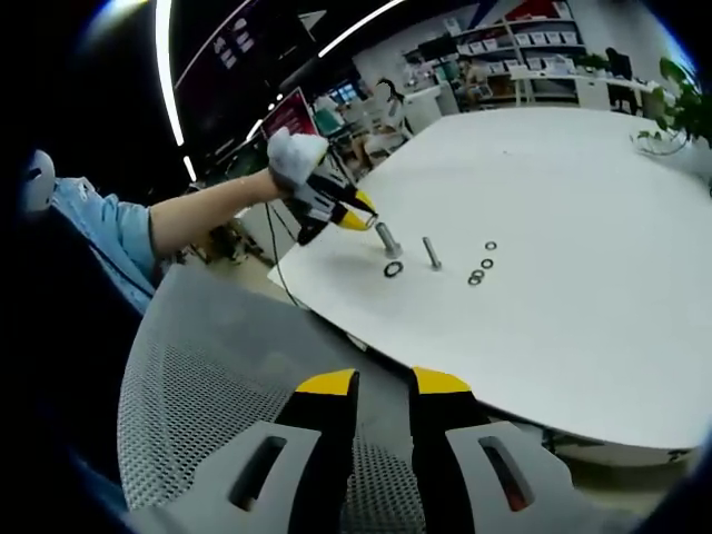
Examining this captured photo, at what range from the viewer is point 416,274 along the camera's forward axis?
372 mm

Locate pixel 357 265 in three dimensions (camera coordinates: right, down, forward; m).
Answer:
(-0.026, -0.005, 0.464)

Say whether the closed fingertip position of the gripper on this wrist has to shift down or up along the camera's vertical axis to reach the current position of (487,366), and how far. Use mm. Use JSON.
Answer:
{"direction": "down", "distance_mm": 53}

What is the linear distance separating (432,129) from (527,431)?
1.167m

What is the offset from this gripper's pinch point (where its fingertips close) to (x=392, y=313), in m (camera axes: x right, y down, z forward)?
(0.020, 0.011, 0.213)

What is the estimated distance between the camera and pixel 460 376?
0.228 metres

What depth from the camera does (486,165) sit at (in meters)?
0.511

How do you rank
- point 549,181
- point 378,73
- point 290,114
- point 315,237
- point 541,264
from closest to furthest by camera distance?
point 541,264 → point 549,181 → point 315,237 → point 290,114 → point 378,73

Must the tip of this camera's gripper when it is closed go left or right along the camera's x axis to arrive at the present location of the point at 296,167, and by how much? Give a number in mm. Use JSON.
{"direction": "left", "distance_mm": 111}

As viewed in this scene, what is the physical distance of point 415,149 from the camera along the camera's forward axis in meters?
0.829

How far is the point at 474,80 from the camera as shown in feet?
10.028

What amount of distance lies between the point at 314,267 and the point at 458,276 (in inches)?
13.35

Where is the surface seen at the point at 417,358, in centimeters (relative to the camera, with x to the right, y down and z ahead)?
(5.8, 11.2, 26.9)

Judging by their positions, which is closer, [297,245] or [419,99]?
[297,245]

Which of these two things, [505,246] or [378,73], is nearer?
[505,246]

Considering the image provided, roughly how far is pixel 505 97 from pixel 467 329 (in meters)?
5.131

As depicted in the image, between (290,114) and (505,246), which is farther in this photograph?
(290,114)

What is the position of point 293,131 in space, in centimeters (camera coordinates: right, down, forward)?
(-30.2, -53.0, 77.2)

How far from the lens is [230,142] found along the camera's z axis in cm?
365.7

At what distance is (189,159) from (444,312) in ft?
18.112

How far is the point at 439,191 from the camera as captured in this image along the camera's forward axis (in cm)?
51.7

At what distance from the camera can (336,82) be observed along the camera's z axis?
3.329 metres

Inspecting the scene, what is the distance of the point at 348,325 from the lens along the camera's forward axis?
14.32 inches

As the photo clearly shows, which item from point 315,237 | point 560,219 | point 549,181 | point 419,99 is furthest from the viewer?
point 419,99

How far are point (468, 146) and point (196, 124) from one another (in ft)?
16.444

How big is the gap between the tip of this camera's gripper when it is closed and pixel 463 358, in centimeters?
15.6

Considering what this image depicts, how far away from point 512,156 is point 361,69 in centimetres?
434.9
